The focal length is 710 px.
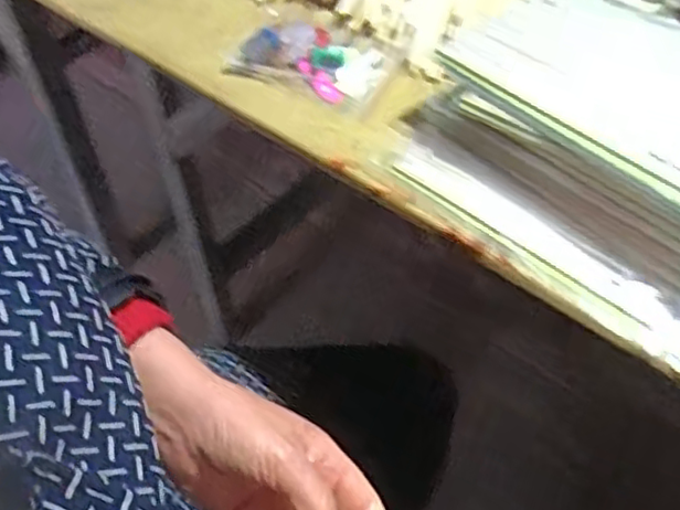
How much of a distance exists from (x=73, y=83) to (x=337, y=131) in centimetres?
63.7

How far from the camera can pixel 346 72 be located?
518 mm

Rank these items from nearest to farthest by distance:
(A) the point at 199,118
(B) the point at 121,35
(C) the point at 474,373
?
(B) the point at 121,35
(A) the point at 199,118
(C) the point at 474,373

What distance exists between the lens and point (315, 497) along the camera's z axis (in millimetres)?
364

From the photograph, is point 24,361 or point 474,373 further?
point 474,373

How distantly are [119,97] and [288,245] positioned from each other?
0.47 m

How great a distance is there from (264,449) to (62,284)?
5.64 inches

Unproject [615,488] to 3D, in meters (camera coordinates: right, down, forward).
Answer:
(0.437, 0.370, 1.127)

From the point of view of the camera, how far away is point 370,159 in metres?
0.45

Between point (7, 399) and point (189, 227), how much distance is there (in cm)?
79.6

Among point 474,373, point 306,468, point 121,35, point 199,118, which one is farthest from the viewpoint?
point 474,373

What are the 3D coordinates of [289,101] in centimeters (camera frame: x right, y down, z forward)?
(-3.5, -10.8, 49.8)

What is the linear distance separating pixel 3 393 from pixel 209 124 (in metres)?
0.72

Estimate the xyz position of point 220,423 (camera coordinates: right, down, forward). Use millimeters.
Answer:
(-62, 87, 367)

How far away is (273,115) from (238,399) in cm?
20.7

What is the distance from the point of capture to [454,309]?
3.956ft

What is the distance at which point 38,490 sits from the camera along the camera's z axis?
0.23 m

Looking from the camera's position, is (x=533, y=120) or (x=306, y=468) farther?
(x=533, y=120)

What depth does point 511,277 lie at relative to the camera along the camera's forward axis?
40.5 cm

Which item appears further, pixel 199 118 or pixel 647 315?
pixel 199 118

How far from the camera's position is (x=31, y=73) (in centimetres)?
98.6

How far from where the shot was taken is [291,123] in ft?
1.59

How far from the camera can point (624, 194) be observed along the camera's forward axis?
385 millimetres
